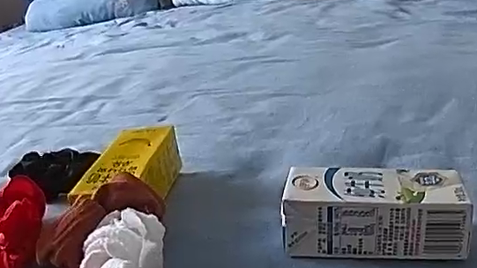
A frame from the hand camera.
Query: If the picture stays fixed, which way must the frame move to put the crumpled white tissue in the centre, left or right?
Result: left
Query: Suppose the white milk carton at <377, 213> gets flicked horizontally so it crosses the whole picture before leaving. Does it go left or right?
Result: left
